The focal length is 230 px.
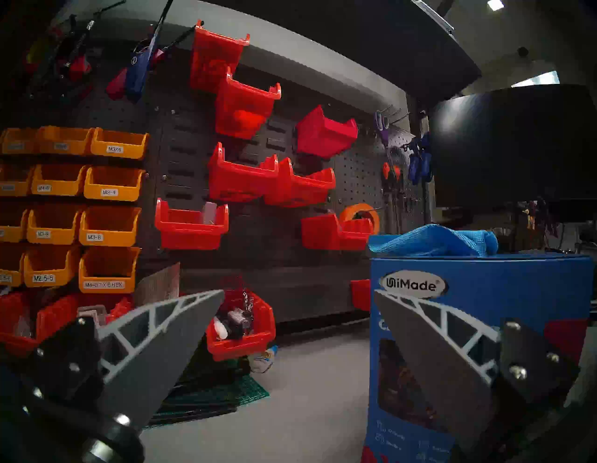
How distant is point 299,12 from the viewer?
538 millimetres

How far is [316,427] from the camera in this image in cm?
27.6

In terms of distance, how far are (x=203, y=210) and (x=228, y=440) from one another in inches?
13.03

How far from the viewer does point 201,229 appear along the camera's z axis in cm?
32.9

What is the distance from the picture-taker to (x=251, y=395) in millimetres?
347

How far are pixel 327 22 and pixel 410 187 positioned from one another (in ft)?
2.043

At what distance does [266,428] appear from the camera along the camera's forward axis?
27.1cm

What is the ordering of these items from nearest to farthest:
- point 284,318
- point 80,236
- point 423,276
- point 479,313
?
point 479,313, point 423,276, point 80,236, point 284,318

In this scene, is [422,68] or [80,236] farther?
[422,68]

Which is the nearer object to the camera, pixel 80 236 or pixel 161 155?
pixel 80 236

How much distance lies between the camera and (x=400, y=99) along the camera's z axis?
1.052m

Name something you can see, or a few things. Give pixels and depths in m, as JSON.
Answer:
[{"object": "green cutting mat", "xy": [219, 394], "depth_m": 0.341}]

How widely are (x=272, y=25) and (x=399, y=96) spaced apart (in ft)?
2.281

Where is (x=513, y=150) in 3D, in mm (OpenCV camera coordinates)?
(627, -237, 539)

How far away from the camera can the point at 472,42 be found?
2.762ft

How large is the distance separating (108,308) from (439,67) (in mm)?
1165

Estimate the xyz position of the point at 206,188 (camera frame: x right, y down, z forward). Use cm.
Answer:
(-19.9, -9.7, 48.5)

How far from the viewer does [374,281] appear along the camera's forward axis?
21.3 centimetres
